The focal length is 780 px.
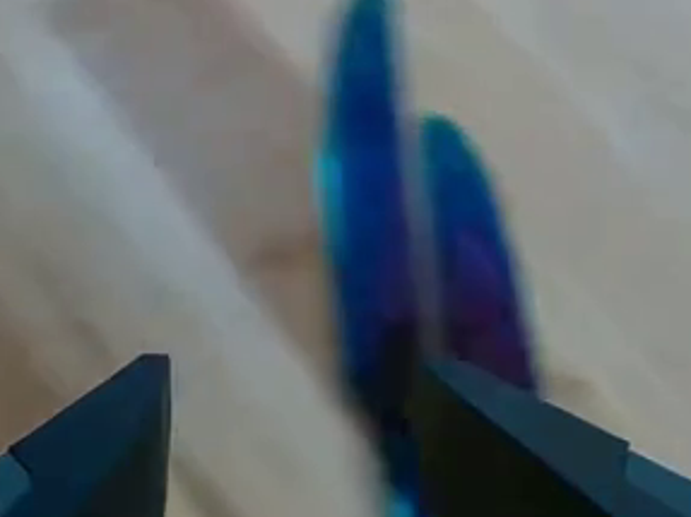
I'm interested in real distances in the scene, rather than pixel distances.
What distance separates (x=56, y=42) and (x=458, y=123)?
0.356 feet

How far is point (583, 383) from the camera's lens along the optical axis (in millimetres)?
187

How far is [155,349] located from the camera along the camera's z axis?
0.634 ft

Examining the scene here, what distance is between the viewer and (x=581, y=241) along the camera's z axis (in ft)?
0.625

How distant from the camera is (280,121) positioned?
0.198 m

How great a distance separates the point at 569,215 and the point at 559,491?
0.413 feet

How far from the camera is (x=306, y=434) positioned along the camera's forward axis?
0.189 meters

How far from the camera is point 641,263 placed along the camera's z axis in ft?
0.621

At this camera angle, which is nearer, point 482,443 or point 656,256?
point 482,443

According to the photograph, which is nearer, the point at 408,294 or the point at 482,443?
the point at 482,443

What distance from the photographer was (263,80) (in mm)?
199

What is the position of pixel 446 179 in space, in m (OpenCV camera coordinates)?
(0.023, -0.019, 0.194)

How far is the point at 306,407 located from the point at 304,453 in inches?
0.43

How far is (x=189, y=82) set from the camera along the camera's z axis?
0.657 feet

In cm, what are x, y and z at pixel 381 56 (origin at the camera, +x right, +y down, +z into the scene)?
(0.8, -5.0, 19.8)

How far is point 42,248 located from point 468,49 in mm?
119

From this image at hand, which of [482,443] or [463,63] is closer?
[482,443]

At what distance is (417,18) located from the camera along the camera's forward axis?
0.198 metres

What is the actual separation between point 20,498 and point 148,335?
0.441 feet

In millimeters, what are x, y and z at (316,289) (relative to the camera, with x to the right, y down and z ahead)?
(-8, 8, 193)

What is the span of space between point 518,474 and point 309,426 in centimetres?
11.3
